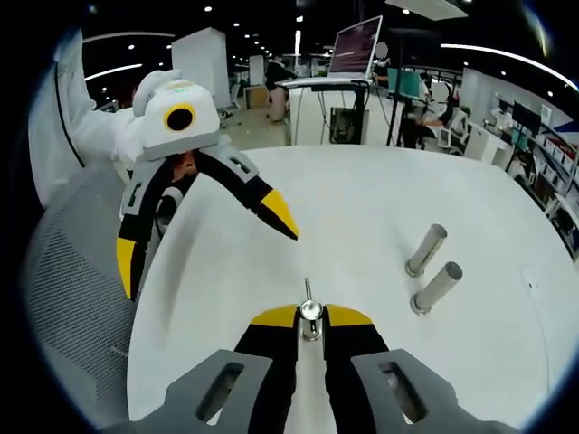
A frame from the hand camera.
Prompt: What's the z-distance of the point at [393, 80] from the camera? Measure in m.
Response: 1.238

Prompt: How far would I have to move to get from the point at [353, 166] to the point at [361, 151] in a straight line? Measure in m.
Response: 0.100

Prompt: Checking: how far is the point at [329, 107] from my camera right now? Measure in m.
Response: 1.653

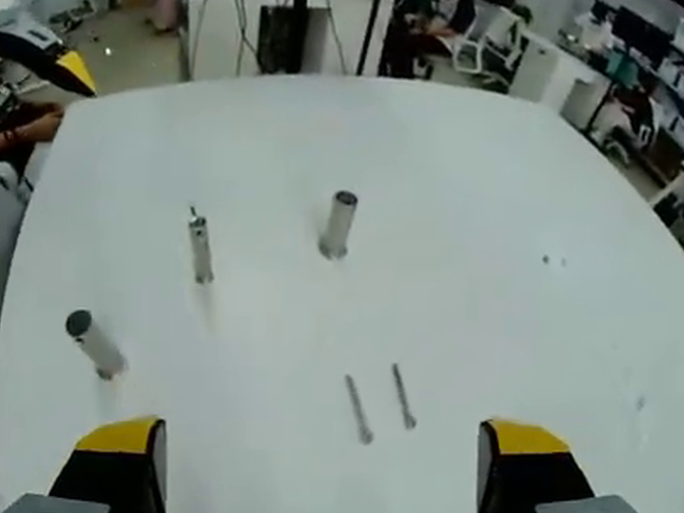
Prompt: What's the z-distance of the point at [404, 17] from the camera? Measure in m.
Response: 2.024

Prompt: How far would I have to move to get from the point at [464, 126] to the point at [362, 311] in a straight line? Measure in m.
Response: 0.457

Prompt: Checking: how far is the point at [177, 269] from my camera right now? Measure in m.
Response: 0.289

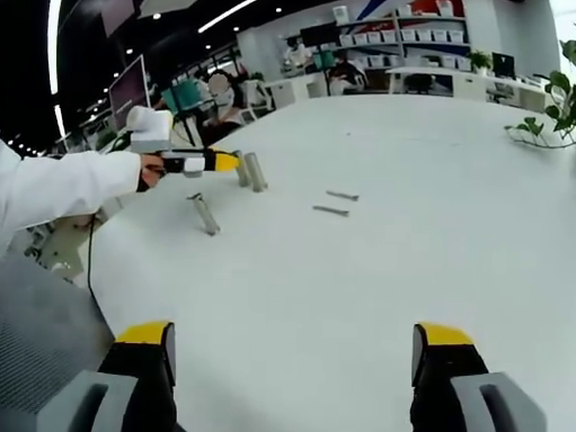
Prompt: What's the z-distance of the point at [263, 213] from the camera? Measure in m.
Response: 0.346

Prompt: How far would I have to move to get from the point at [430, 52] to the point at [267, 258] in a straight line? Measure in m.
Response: 5.271

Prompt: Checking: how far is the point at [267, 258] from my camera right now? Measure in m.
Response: 0.267

